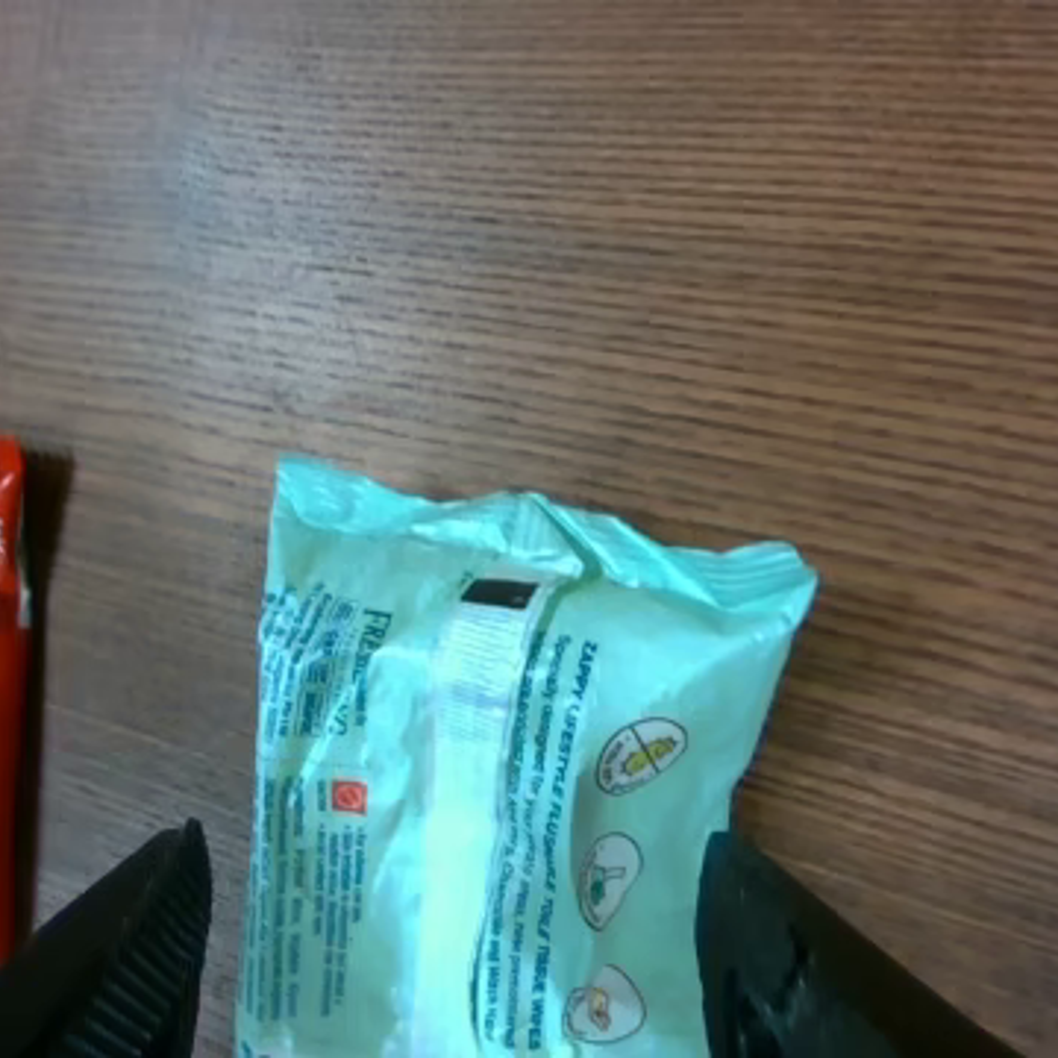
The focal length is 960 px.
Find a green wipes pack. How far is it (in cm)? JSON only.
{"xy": [524, 659], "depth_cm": 12.0}
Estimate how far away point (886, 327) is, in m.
0.140
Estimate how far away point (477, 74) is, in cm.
16.1
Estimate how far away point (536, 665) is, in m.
0.119
